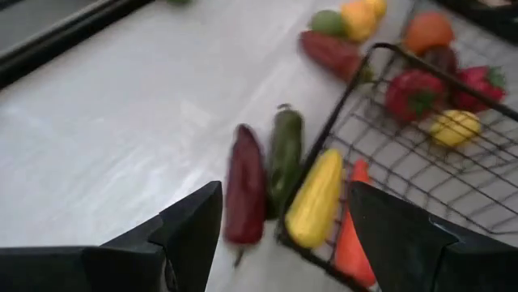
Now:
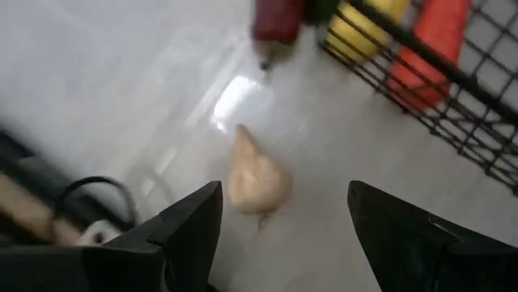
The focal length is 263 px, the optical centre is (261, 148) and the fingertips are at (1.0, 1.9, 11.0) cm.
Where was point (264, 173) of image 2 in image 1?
out of view
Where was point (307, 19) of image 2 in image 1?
[267, 218]
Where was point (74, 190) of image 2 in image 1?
out of view
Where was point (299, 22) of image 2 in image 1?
[262, 226]
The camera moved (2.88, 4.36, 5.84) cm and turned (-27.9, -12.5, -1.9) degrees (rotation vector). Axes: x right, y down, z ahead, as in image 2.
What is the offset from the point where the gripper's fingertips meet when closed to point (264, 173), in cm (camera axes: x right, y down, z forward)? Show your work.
Same point in image 1: out of view, so can't triangulate
Depth by eye ≈ 19.2 cm
Right of the camera = (x - centre x) · depth / focal length = (264 - 261) · 19.2 / 263 = 0.2 cm
Down from the camera = (y - centre y) · depth / focal length = (173 - 148) · 19.2 / 263 = 1.8 cm
From the fingertips = (right, down, depth) - fingertips = (0.2, 1.8, 19.2) - (1.0, 1.9, 11.0) = (-0.8, -0.1, 8.2) cm
Between the fingers? no
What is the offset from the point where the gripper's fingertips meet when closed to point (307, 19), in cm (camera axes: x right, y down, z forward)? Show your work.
Same point in image 1: (267, 218)
Lens distortion: small
Corrected for the turn = (267, 218) rotated by (27.9, 12.5, 1.9) degrees = (326, 88)
Parallax in y = 88 - 19 = 69 px
Pixels from centre = 88 - 148 = -60 px
Depth = (focal length · move down - pixels from centre · move ahead) / parallax = (263 · 4.36 - (-60) · 5.84) / 69 = (1146.68 - (-350.4)) / 69 = 1497.08 / 69 = 21.7 cm
Right of the camera ≈ 3.9 cm
Down from the camera ≈ -10.8 cm
From the fingertips = (right, down, depth) - fingertips = (3.9, -10.8, 21.7) - (1.0, 1.9, 11.0) = (2.9, -12.7, 10.7) cm
Between the fingers? no
